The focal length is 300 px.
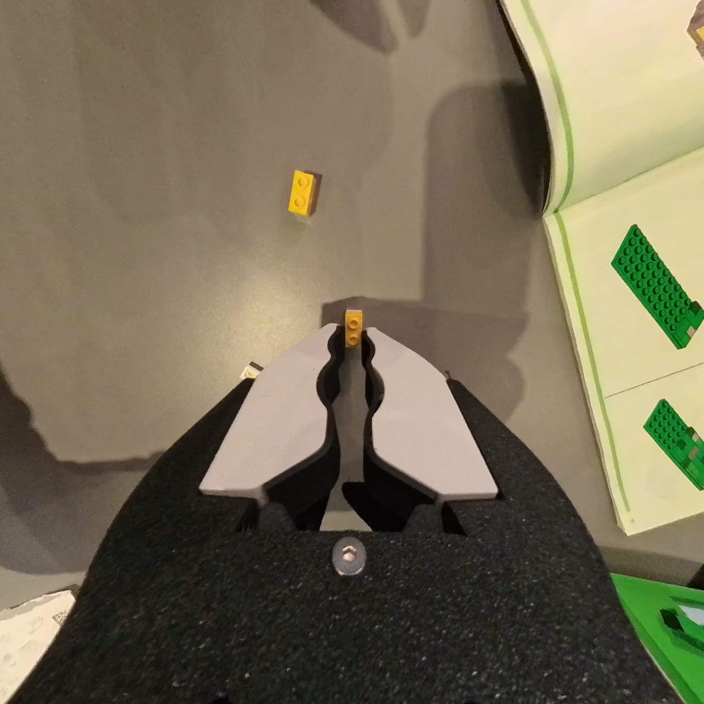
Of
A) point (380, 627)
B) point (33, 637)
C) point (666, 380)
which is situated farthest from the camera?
point (33, 637)

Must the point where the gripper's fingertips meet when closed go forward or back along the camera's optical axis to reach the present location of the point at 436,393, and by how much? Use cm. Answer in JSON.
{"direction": "back", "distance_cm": 5.4}

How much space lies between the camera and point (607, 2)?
105 mm

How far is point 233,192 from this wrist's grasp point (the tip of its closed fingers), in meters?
0.09

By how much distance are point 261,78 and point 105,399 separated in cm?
18.3

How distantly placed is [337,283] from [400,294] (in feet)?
0.11

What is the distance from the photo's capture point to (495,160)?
0.13 meters

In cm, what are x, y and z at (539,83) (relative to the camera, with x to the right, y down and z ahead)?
(6.9, -9.9, 10.8)

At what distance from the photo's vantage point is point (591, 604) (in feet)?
0.16

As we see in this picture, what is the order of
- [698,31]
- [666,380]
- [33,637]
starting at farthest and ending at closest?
[33,637]
[666,380]
[698,31]

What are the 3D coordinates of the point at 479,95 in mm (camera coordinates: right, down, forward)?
(54, -108, 124)

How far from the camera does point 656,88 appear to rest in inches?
4.26

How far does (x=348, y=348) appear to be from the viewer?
0.16 m

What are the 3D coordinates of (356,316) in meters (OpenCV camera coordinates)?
(0.002, -0.017, 0.146)

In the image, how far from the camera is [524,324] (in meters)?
0.15

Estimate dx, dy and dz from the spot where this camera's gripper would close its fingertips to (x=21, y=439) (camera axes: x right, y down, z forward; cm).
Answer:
(-20.3, 6.3, 3.7)

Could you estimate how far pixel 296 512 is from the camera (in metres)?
0.07

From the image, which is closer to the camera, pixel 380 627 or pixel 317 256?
pixel 380 627

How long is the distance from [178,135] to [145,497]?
0.486 ft

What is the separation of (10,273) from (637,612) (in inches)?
15.45

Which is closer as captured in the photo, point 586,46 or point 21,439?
point 586,46

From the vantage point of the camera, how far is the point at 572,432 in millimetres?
169

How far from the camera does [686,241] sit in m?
0.14

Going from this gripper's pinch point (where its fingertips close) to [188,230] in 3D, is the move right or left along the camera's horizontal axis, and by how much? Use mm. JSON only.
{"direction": "left", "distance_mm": 79}

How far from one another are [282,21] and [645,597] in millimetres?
359

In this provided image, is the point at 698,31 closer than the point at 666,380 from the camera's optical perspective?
Yes

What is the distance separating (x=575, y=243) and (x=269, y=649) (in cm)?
17.6
